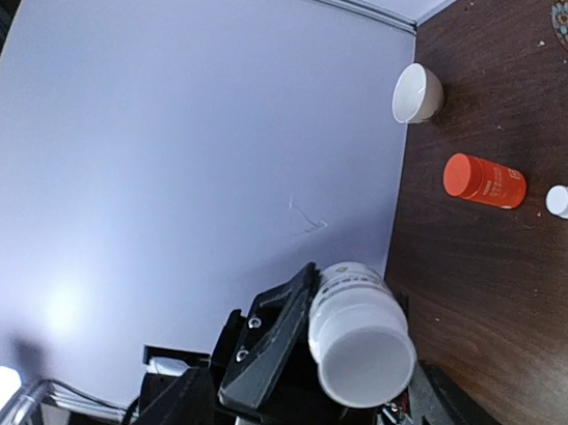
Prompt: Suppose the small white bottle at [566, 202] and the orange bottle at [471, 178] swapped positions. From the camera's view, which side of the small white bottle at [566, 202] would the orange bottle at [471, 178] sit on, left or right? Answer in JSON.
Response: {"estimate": "right"}

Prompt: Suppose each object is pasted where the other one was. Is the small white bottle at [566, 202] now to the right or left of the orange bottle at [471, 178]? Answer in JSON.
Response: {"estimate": "left"}

